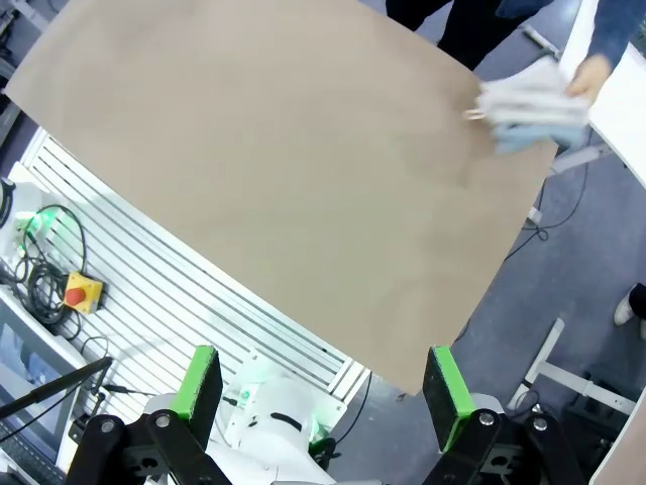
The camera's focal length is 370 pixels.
The spot at pixel (103, 437): less than 36 mm from camera? Reply YES or NO. Answer: NO
Say the depth of the spot at pixel (473, 315). (in millimeters) Answer: 1535
What's the distance to the spot at pixel (430, 213) from the camera position (millimeters)? Answer: 632
Can you tell me which is farther away, the spot at pixel (199, 82) or the spot at pixel (74, 330)? Answer: spot at pixel (74, 330)
Please verify whether the lens is less than 40 mm from the spot at pixel (185, 464). Reply YES or NO. Answer: NO
what is distance between the spot at pixel (199, 82) and the spot at pixel (430, 213)
(in millimeters) Answer: 498
